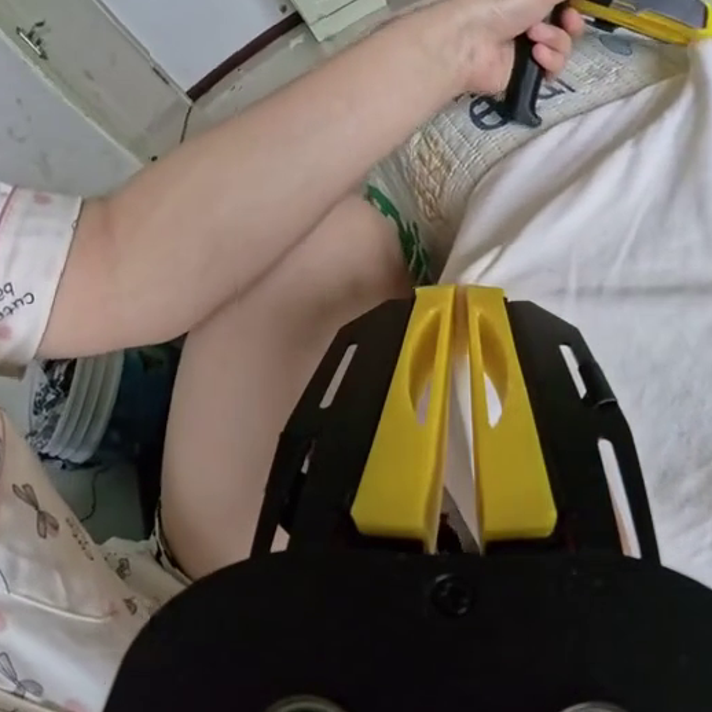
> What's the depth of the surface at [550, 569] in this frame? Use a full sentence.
The camera is separated from the surface at [550, 569] by 4.7 cm.
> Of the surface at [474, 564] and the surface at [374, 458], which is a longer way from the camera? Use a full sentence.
Of the surface at [474, 564] and the surface at [374, 458], the more distant from the viewpoint is the surface at [374, 458].
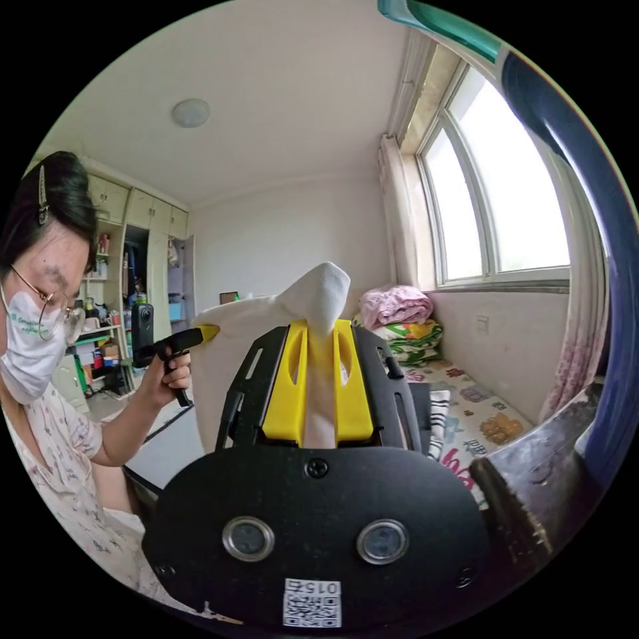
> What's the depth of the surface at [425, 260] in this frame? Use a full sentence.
The camera is separated from the surface at [425, 260] by 191.7 cm.
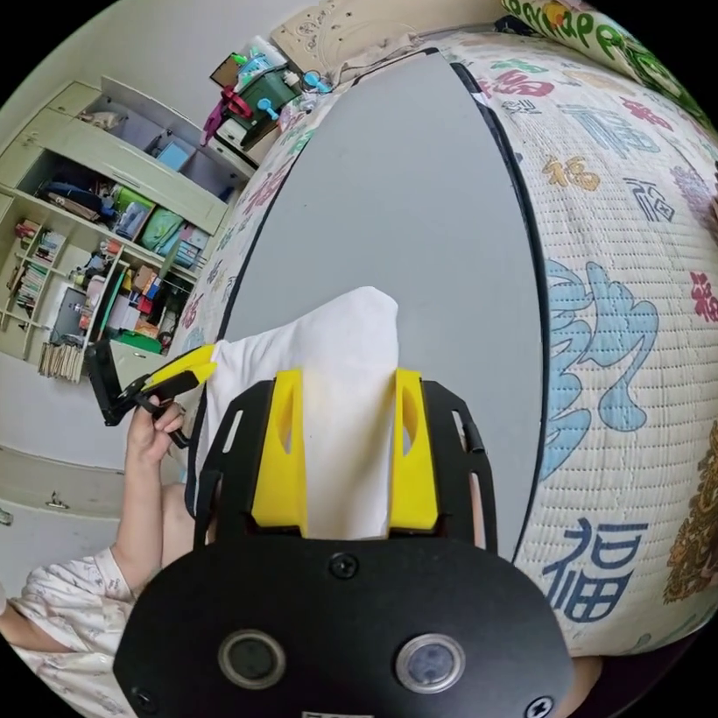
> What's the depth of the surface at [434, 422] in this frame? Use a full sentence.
The camera is separated from the surface at [434, 422] by 8.8 cm.
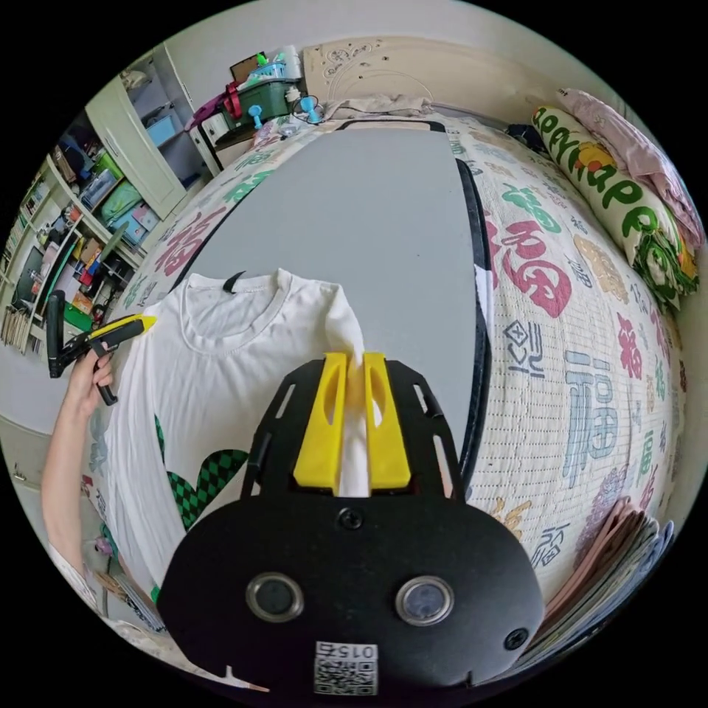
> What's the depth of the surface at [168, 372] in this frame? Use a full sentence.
The camera is separated from the surface at [168, 372] by 25.6 cm.
